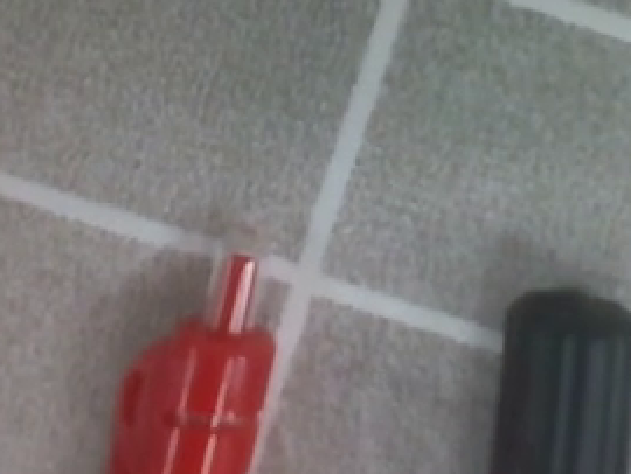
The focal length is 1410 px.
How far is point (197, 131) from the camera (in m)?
0.17
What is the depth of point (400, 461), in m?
0.17
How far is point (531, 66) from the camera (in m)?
0.16
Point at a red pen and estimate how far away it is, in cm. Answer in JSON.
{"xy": [195, 391], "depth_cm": 16.2}
